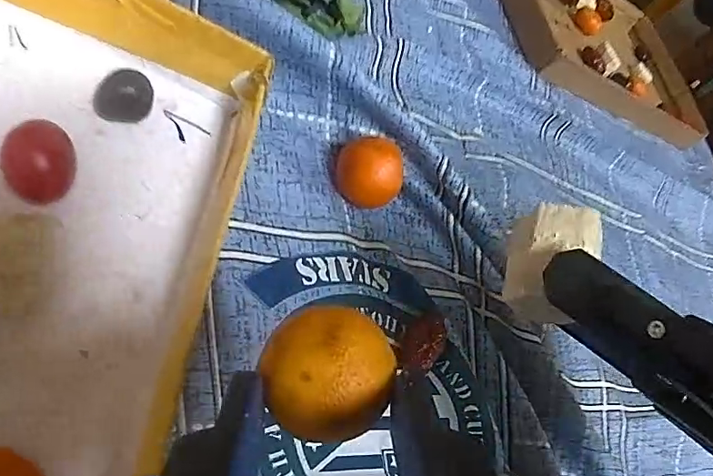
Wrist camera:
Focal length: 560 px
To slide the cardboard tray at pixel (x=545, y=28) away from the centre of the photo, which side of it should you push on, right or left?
left
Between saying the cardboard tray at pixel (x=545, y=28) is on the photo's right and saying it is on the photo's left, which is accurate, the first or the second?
the first
